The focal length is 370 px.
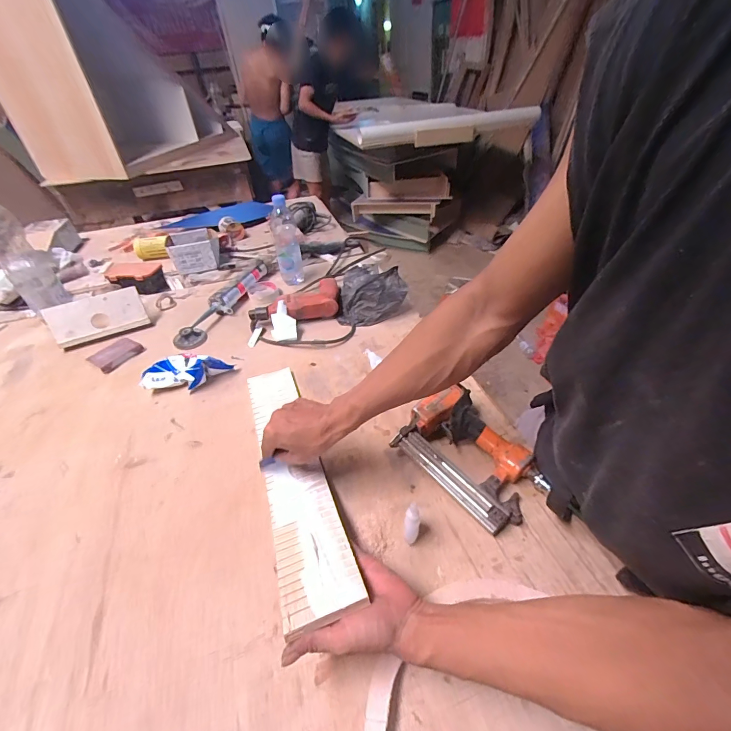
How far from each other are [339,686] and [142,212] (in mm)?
2706

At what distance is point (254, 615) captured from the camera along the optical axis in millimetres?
449

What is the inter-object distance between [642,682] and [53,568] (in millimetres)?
659

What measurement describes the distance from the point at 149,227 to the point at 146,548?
1.216 metres

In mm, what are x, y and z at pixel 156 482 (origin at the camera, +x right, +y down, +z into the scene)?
(-335, 189, 588)

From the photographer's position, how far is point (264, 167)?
255.5cm

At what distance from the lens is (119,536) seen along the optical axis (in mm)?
520

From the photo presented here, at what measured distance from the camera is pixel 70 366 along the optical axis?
0.801 metres

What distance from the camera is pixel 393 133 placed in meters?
2.198

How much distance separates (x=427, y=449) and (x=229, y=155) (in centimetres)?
249.8

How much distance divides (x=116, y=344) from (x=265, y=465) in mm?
526

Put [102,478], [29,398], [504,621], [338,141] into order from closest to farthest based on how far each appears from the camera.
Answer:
[504,621] → [102,478] → [29,398] → [338,141]

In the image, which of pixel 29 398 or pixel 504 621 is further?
pixel 29 398

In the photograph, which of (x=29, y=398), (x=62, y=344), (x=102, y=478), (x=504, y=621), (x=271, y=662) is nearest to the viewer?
(x=504, y=621)

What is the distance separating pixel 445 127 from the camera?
2.323 metres

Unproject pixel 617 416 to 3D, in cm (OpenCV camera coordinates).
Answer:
(22.1, 4.5, 32.1)

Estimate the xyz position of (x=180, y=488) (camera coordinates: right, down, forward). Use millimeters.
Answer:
(-294, 195, 580)

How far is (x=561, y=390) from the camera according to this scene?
0.376 m

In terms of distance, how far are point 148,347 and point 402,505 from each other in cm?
67.5

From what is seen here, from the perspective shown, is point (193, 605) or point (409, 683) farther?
point (193, 605)

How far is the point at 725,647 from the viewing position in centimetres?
23.5

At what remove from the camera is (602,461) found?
1.142 ft
